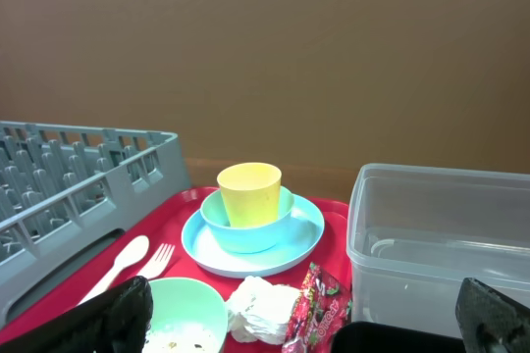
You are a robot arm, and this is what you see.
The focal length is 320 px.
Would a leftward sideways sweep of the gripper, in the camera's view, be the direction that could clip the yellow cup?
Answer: yes
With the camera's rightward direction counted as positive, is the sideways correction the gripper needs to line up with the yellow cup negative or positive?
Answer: negative
